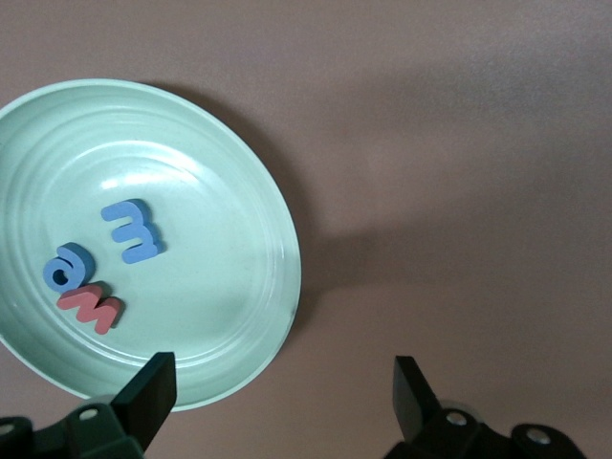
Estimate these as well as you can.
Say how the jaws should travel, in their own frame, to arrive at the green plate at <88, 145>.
left by 116 millimetres, up by 108 millimetres, forward by 55 millimetres
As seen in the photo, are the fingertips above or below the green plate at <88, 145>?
below
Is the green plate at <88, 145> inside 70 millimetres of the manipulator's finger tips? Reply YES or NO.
NO
